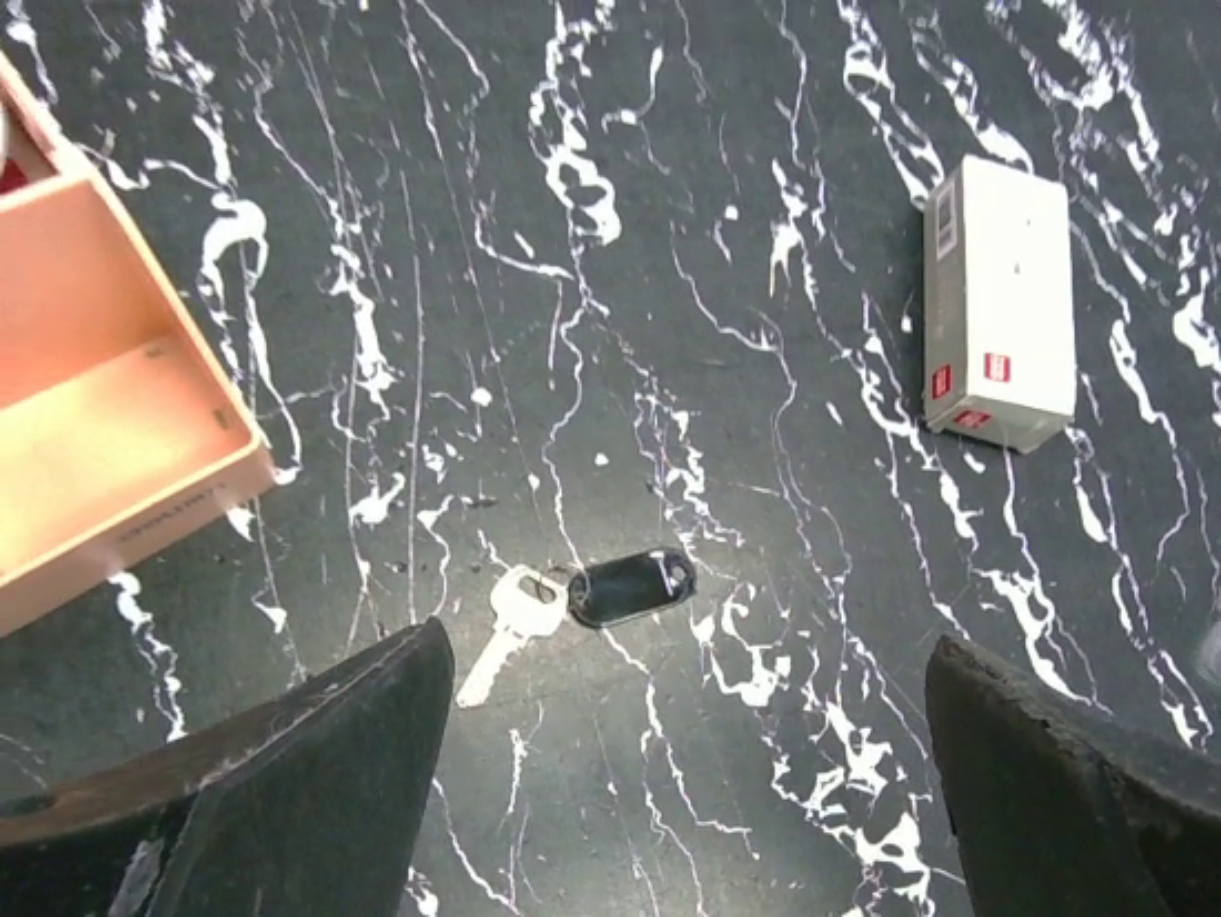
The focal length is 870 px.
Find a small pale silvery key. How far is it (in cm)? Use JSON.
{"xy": [525, 616], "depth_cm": 30.3}
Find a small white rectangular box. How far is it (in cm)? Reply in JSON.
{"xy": [1000, 305], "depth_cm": 35.7}
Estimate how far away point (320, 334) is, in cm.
30.2
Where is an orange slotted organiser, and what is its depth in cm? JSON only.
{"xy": [129, 442], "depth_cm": 27.4}
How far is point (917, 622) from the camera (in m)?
0.355
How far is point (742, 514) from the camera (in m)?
0.340
